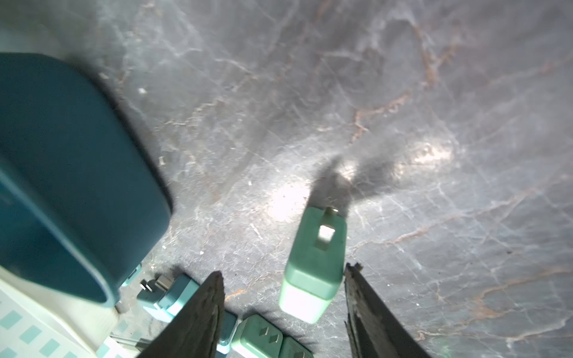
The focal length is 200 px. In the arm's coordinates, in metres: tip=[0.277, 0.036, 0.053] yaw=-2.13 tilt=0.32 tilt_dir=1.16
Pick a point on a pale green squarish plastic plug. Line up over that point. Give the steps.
Pale green squarish plastic plug: at (315, 264)
Where the gripper would land: (287, 280)
Offset right in the image ≈ 0.013 m
Offset up in the image ≈ 0.008 m
Image right, in the arm's axes = (cos(yaw), sin(yaw)) = (cos(-2.13), sin(-2.13)) = (-0.531, -0.848)
Image up, in the arm's axes = (-sin(yaw), cos(yaw)) = (0.848, -0.531)
Move = offset right × image right + offset up × image up = 0.013 × (-0.531, -0.848) + 0.008 × (0.848, -0.531) = (0.000, -0.015) m
Goal = tip + move = (0.277, 0.036) + (0.000, -0.015) = (0.277, 0.021) m
Distance to move = √(0.000² + (-0.015)²) = 0.015 m
Lined up already (within 0.02 m)? 0.015 < 0.02, so yes
